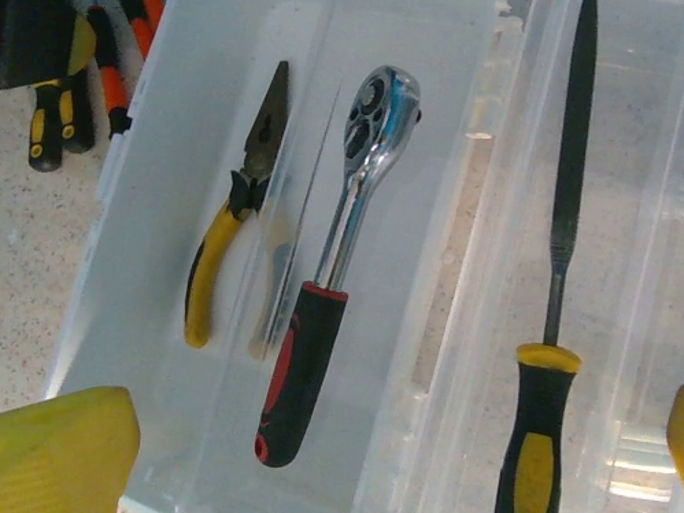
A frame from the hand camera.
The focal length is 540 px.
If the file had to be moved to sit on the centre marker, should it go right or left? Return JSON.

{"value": "left"}

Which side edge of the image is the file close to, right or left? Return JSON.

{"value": "right"}

